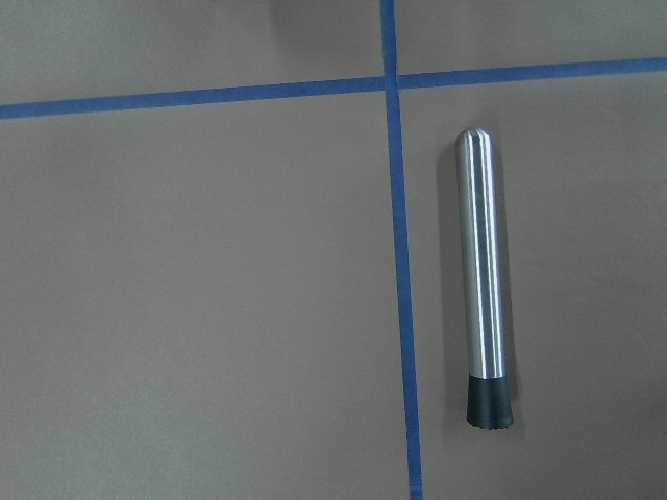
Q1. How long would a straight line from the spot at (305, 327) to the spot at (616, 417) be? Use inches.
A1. around 9.5 in

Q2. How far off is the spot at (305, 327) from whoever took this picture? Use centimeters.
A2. around 35.6 cm

